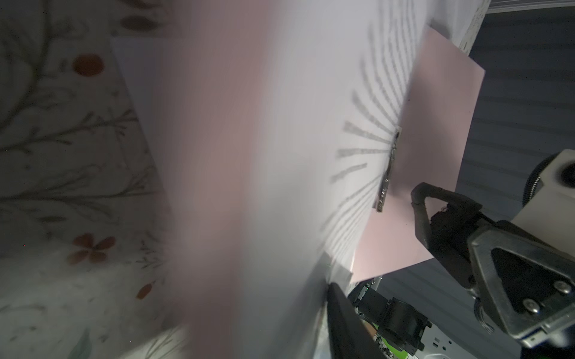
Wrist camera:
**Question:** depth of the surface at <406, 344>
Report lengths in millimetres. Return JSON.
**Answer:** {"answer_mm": 422}

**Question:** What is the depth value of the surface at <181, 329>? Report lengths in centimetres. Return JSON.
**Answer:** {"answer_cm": 13}

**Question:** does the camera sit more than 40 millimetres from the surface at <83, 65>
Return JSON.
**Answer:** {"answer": true}

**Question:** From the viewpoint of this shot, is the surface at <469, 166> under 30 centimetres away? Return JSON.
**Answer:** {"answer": false}

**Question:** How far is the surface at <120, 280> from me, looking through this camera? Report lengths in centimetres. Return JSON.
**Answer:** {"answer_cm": 9}

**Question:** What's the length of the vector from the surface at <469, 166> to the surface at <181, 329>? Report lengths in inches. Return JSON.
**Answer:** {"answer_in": 31}

